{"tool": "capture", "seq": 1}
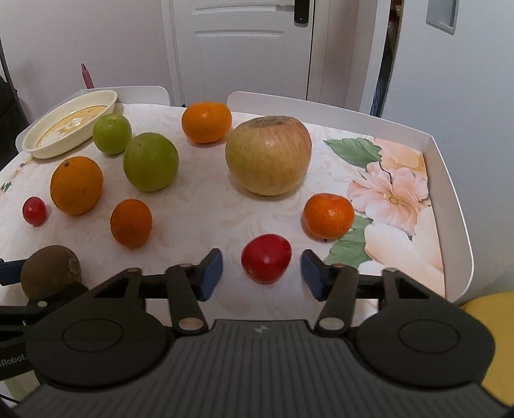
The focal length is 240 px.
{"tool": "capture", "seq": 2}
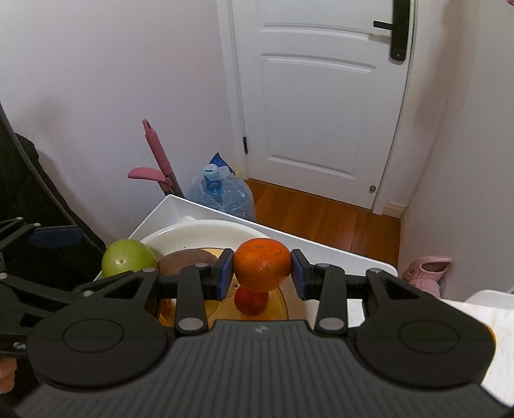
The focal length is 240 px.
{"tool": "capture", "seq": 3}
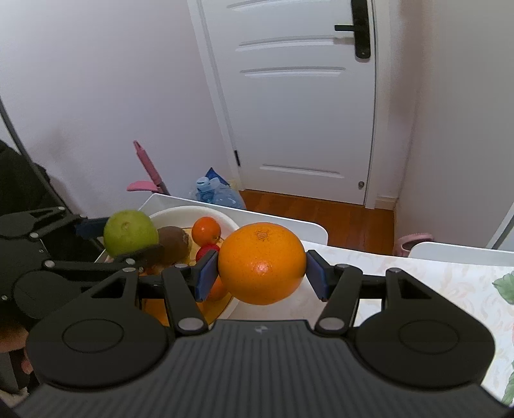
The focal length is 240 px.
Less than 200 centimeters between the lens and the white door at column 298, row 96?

Yes.

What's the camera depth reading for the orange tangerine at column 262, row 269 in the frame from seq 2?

Around 11.8 centimeters.

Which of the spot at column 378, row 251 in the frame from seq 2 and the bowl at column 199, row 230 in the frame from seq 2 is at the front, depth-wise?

The bowl at column 199, row 230 in the frame from seq 2.

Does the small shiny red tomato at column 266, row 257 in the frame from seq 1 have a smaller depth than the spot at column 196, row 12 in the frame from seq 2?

Yes.

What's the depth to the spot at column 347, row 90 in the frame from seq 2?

Around 87.6 centimeters.

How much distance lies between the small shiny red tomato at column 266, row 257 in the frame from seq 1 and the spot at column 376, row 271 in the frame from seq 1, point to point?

Around 8.6 centimeters.

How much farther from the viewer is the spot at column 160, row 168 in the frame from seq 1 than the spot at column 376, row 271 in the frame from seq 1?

Around 3.6 centimeters.

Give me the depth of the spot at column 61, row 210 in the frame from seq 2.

Around 34.2 centimeters.

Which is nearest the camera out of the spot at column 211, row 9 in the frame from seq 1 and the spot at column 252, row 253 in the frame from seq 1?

The spot at column 252, row 253 in the frame from seq 1.

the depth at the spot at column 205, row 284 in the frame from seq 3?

Around 10.5 centimeters.

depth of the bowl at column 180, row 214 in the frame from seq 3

Around 32.5 centimeters.

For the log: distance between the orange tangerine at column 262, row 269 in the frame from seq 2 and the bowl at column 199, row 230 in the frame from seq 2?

Around 14.3 centimeters.

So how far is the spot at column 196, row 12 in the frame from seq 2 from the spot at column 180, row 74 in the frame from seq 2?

Around 28.3 centimeters.

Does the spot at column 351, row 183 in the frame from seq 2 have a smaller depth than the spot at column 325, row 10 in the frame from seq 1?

No.

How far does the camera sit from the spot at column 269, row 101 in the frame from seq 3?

Around 109.7 centimeters.

